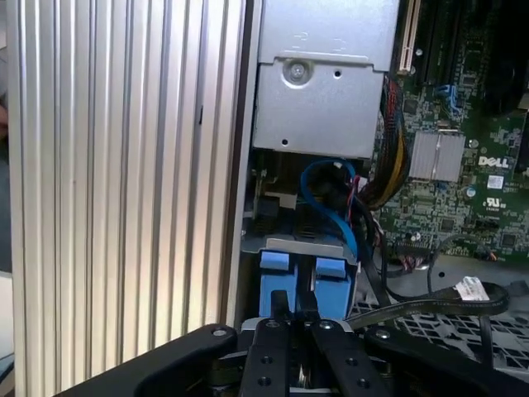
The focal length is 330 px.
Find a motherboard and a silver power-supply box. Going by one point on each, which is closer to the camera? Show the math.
Motherboard: at (471, 190), depth ≈ 29.4 cm
Silver power-supply box: at (326, 50), depth ≈ 16.1 cm
Compare the depths: 16.1 < 29.4
Answer: silver power-supply box
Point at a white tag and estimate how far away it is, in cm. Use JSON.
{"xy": [494, 182], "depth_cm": 29.8}
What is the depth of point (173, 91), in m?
0.343
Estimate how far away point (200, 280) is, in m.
0.369
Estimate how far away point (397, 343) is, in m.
0.098
